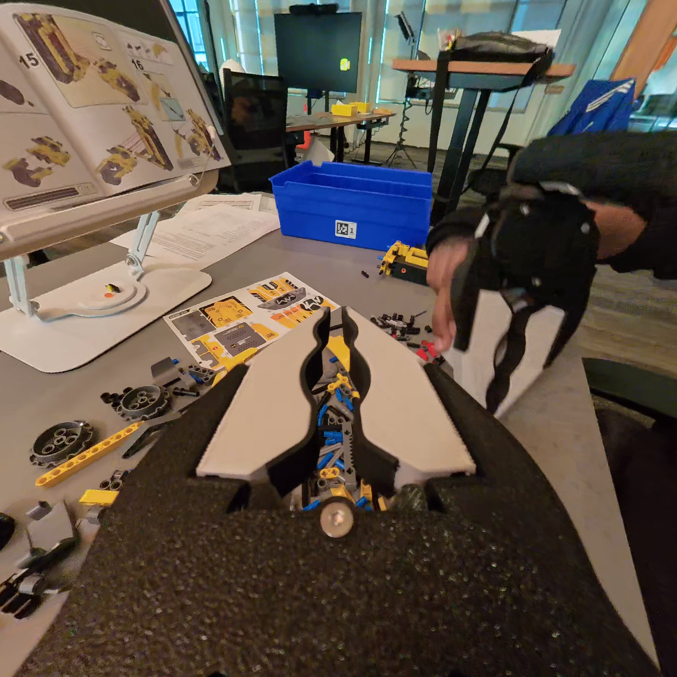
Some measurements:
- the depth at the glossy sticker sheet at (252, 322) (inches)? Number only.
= 14.3
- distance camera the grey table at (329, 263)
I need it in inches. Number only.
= 19.4
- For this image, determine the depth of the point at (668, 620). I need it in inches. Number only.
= 7.6
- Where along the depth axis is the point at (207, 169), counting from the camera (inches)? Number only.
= 14.0
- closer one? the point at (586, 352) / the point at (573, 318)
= point at (573, 318)
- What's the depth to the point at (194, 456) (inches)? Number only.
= 2.6
